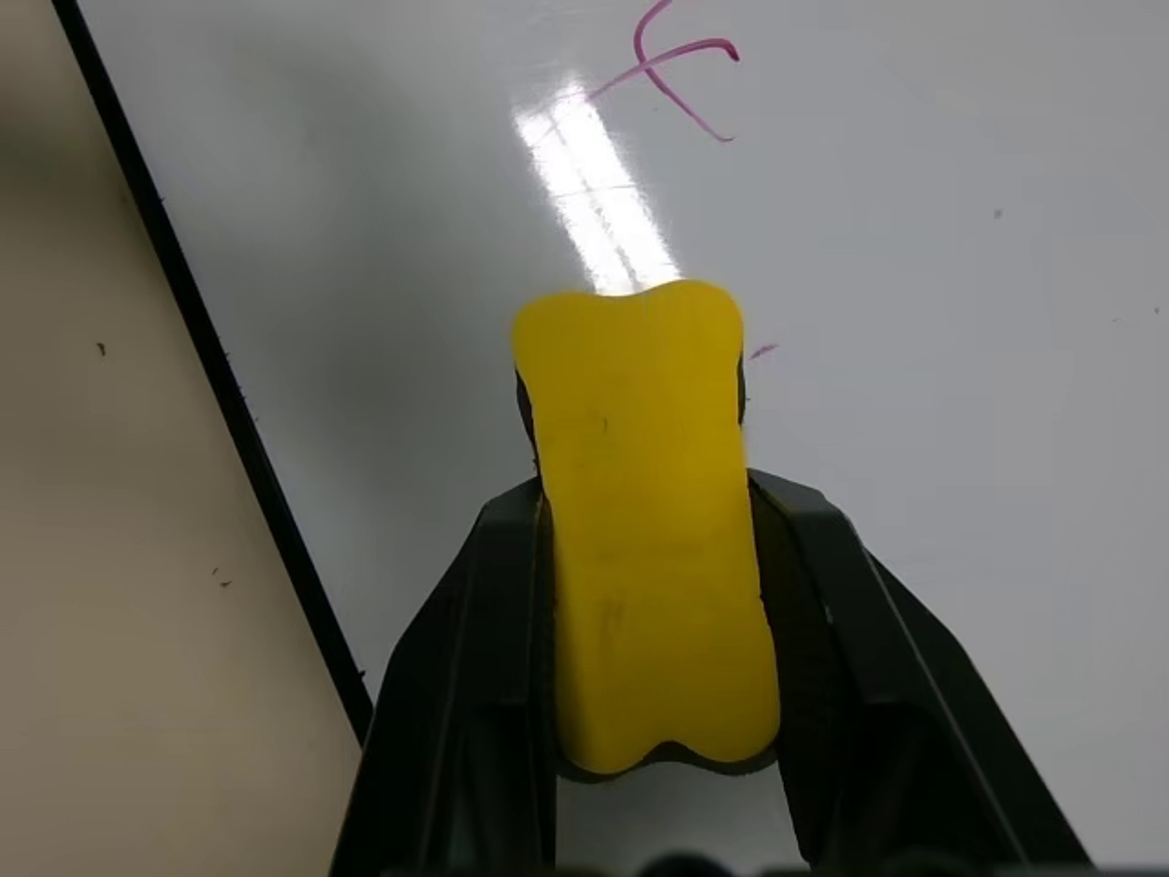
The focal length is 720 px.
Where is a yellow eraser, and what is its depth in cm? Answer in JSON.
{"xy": [643, 530], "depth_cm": 8.3}
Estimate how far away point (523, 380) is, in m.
0.094
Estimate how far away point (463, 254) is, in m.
0.134
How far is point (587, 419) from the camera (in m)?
0.090
